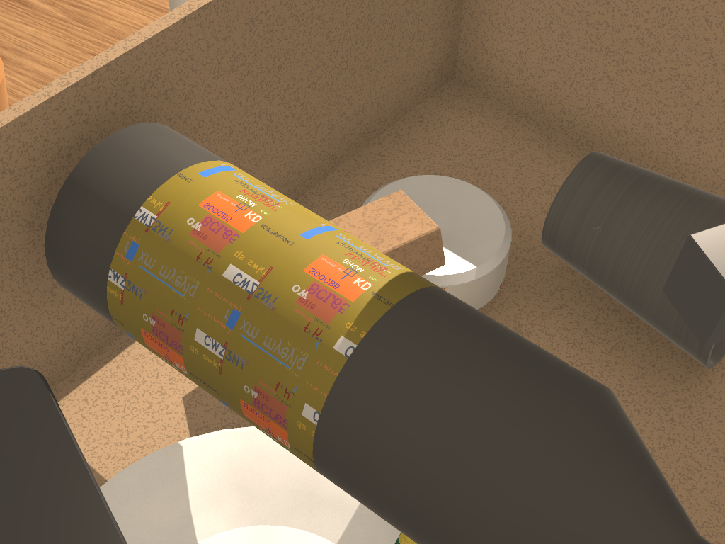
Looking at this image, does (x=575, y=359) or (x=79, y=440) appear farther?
(x=575, y=359)

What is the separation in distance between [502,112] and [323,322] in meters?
0.355

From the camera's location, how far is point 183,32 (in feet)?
1.722

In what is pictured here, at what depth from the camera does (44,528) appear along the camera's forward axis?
1.361ft

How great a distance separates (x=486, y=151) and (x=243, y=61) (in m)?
0.201

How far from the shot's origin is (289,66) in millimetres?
606

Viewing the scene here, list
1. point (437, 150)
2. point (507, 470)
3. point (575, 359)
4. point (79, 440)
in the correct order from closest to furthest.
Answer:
point (507, 470) → point (79, 440) → point (575, 359) → point (437, 150)

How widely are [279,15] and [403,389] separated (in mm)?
246

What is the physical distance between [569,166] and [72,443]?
1.247 ft

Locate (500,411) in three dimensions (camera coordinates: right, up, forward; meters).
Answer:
(0.048, -0.048, 0.396)

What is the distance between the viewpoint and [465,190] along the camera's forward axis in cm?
64.0

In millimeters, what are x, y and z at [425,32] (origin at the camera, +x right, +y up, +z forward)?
(38, 147, 704)

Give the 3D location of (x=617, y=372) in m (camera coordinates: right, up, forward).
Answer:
(0.133, -0.053, 0.601)

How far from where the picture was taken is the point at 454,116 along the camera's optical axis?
0.739m

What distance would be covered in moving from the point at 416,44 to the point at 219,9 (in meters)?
0.195

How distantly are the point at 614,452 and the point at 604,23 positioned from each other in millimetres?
340

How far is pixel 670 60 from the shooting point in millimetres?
646

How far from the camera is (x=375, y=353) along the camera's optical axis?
1.365 feet

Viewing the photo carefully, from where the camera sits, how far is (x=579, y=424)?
0.394 m

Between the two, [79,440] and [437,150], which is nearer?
[79,440]

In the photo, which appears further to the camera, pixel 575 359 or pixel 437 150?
pixel 437 150

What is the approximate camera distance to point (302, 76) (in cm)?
62.1

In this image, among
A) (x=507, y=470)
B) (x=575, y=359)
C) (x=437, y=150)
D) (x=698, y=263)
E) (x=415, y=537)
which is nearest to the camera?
(x=507, y=470)
